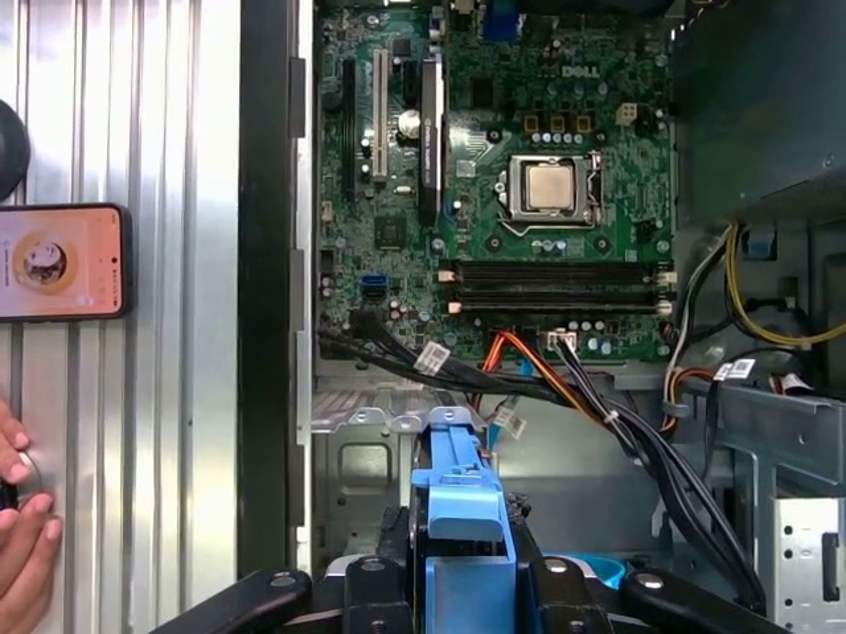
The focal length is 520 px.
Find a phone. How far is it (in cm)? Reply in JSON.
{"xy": [60, 259], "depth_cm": 35.1}
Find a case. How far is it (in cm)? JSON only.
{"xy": [266, 264], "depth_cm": 19.6}
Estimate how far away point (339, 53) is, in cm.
35.5
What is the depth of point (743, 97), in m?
0.297
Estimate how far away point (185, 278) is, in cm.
36.6
